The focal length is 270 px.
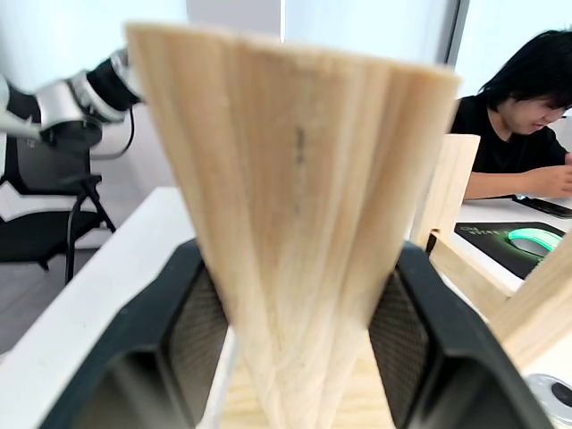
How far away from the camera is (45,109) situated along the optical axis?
373 mm

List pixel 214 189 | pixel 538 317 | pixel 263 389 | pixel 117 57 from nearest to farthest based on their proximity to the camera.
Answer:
pixel 214 189 → pixel 263 389 → pixel 538 317 → pixel 117 57

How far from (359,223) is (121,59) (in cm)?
38.7

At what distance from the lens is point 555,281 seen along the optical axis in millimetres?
146

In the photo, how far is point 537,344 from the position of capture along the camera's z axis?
17.3cm

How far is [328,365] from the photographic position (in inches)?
3.44

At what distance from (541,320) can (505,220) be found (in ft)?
2.26

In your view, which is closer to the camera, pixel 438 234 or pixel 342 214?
pixel 342 214

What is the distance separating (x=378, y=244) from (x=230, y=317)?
0.151ft

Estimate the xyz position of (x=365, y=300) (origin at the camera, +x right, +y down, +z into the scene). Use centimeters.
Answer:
(1.9, 1.9, 7.1)

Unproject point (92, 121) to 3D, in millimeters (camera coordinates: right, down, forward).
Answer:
(-284, -150, 387)

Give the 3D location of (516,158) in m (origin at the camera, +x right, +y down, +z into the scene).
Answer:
(0.674, -0.205, 0.814)

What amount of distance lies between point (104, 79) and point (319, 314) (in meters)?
0.41

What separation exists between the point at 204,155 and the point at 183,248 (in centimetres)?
3.0

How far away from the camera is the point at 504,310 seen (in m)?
0.17

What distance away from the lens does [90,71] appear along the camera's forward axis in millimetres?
347

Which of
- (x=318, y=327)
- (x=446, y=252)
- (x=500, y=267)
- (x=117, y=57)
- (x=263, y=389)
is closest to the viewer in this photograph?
(x=318, y=327)

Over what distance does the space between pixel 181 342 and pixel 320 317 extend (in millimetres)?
34

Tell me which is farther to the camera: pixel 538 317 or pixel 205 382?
pixel 538 317

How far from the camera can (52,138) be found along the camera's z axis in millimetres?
391

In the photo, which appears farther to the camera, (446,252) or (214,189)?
(446,252)

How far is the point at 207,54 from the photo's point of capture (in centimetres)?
4.2

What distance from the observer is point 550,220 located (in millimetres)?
720
